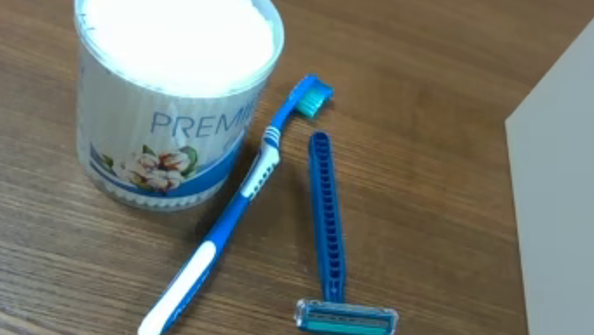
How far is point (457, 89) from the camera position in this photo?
38.8 cm

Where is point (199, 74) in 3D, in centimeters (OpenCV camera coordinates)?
(-3.5, -3.4, 20.4)

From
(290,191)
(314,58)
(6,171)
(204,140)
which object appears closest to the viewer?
(204,140)

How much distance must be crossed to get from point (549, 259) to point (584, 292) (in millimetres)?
35

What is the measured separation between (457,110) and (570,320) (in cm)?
15.7

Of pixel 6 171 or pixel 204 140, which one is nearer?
pixel 204 140

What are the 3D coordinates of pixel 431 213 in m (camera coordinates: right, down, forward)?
(0.072, 0.025, 0.307)

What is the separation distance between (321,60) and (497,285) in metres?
0.17

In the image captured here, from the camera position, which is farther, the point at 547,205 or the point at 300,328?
the point at 547,205

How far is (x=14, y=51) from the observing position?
28.7cm

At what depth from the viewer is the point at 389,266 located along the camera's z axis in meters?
0.28

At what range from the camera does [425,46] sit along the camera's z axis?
0.41 meters

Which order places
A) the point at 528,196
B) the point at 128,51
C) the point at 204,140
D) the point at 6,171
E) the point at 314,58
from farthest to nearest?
the point at 314,58 → the point at 528,196 → the point at 6,171 → the point at 204,140 → the point at 128,51

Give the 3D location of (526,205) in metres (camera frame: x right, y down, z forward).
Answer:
(0.130, 0.021, 0.323)

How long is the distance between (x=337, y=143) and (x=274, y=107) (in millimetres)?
41

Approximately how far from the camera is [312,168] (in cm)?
29.4

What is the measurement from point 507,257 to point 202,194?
0.547 ft

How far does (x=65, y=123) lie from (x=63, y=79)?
30mm

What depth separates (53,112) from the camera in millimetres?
270

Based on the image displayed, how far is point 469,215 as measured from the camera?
1.032 feet

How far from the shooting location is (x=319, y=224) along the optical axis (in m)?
0.27

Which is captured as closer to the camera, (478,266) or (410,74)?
(478,266)

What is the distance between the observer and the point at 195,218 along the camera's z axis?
0.26 meters
